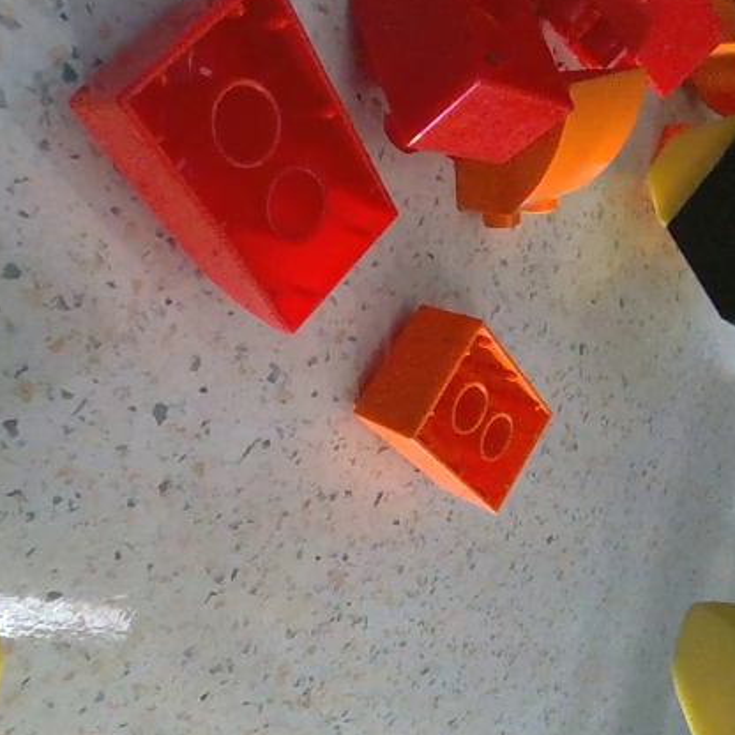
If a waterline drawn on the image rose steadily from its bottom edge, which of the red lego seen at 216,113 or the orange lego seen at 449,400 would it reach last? the red lego
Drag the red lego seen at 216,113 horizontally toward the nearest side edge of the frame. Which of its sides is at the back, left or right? right
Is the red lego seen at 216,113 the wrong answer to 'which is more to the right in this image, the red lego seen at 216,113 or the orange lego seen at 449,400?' yes
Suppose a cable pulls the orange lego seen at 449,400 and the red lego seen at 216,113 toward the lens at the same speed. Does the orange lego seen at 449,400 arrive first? no
